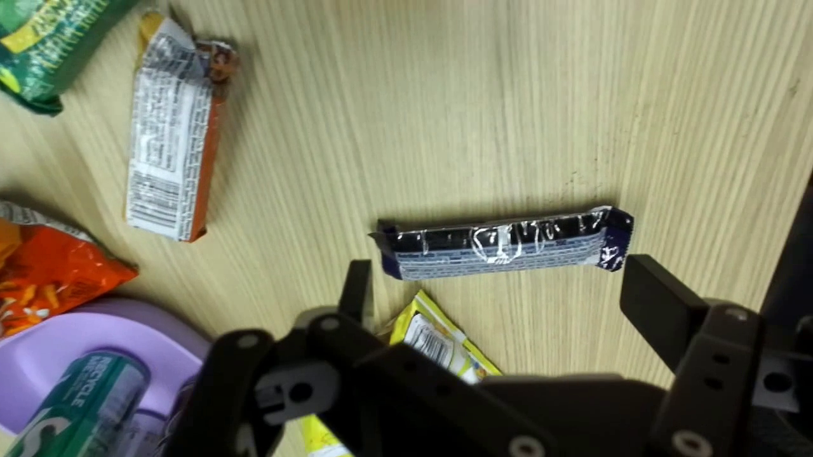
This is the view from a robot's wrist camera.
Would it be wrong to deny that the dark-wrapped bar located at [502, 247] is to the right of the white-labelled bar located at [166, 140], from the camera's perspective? yes
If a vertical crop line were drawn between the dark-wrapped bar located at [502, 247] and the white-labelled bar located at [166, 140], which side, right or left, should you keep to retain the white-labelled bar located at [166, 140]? left
